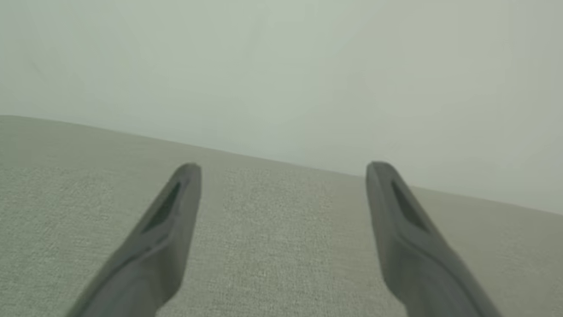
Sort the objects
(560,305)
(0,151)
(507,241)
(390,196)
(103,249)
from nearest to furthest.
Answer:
1. (390,196)
2. (103,249)
3. (560,305)
4. (0,151)
5. (507,241)

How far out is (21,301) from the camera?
0.790 ft

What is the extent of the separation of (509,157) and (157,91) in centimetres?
59.7

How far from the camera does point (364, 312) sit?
0.957 feet

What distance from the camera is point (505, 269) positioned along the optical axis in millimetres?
383

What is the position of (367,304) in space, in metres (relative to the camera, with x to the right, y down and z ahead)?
(0.063, 0.107, 0.298)

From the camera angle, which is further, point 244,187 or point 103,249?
point 244,187

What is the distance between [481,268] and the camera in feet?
1.221

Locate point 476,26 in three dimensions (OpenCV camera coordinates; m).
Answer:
(0.294, -0.201, 0.620)

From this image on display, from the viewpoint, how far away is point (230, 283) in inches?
11.32

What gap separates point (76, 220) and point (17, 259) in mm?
52

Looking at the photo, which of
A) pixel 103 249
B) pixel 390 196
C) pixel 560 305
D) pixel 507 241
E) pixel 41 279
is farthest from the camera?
pixel 507 241

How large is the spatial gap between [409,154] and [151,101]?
43.1cm

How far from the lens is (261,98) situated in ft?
2.121

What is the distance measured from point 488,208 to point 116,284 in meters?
0.546

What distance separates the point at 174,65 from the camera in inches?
24.39

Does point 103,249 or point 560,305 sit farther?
point 560,305

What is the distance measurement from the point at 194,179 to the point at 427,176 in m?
0.668

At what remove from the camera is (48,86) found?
620mm

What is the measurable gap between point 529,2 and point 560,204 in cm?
37.2

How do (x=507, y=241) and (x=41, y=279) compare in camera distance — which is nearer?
(x=41, y=279)

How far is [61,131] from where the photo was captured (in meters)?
0.465

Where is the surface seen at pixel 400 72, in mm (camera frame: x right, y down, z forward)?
(184, -135, 642)
